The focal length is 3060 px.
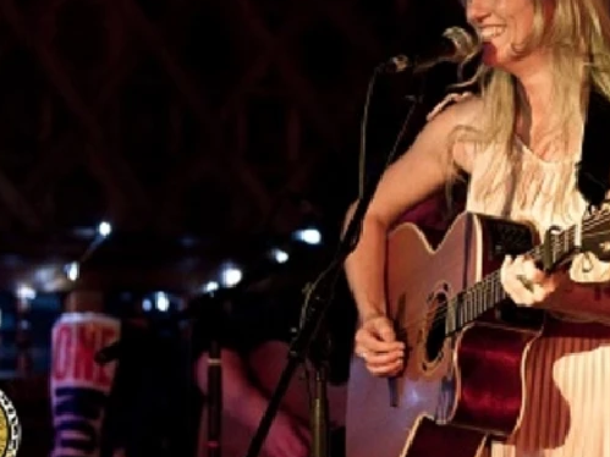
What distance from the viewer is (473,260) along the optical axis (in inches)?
184

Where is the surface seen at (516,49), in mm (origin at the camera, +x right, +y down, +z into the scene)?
(325, -275, 4691)

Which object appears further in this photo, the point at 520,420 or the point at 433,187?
the point at 433,187

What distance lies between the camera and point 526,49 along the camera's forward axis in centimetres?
468

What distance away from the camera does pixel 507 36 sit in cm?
469

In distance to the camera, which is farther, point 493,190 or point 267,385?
point 267,385

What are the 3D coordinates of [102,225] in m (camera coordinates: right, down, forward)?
(-0.59, -0.01, 8.88)

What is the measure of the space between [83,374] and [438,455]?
11.7 ft

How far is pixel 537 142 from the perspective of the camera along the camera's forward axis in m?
4.70

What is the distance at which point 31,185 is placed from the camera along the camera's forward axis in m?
8.86

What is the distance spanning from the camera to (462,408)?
15.0 ft

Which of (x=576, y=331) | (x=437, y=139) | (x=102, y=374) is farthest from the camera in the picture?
(x=102, y=374)

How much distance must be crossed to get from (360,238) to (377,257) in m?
0.13

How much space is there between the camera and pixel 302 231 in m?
8.75

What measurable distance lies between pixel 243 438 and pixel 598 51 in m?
3.98

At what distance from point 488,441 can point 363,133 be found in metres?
0.63

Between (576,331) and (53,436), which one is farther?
(53,436)

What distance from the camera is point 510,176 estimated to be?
4.69 meters

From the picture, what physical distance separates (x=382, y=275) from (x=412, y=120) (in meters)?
0.85

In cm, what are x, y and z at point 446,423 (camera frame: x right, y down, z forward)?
(22, 30, 471)

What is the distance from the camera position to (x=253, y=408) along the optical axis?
27.5 ft

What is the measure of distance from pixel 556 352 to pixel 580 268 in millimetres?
431

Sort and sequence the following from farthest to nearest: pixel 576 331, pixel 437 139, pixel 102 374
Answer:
pixel 102 374, pixel 437 139, pixel 576 331
